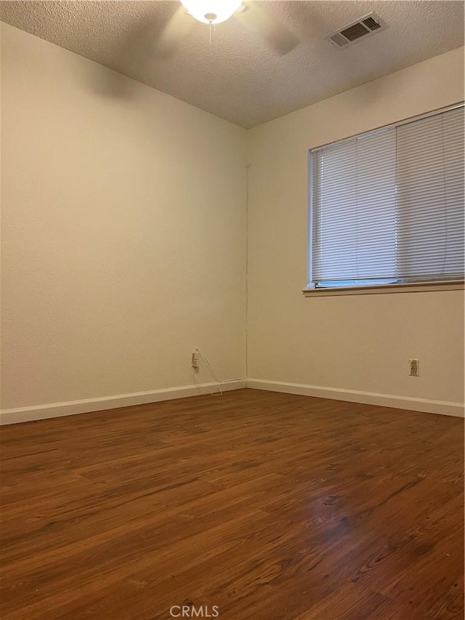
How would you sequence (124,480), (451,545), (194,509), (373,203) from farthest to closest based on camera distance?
(373,203) > (124,480) > (194,509) > (451,545)

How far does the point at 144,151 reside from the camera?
3422 mm

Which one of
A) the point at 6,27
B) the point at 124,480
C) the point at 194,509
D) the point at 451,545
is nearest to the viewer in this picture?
the point at 451,545

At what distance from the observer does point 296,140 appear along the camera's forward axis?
3881 mm

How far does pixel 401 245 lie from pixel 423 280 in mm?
310

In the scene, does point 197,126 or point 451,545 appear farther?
point 197,126

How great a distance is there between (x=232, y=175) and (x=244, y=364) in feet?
5.71

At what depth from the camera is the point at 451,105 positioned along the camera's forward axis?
2.97 m

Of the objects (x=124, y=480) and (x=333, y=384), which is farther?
(x=333, y=384)

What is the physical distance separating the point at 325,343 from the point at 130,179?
1956 mm

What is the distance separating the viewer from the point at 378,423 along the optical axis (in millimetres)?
2635

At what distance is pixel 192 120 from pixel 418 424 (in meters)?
2.92

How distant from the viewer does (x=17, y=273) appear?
8.93 ft

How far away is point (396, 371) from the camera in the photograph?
3.17m

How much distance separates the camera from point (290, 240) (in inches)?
153

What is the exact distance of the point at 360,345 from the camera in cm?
338

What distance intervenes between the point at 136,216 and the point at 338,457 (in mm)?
2264

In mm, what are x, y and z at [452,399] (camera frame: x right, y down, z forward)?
(1410, 573, 2885)

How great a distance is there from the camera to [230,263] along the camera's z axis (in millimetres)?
4070

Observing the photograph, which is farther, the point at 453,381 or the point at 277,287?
the point at 277,287

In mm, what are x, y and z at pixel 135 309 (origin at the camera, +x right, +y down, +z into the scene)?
(-717, -5, 3324)

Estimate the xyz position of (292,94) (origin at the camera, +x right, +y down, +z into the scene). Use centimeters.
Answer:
(48, -172, 360)

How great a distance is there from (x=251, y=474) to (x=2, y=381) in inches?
67.1
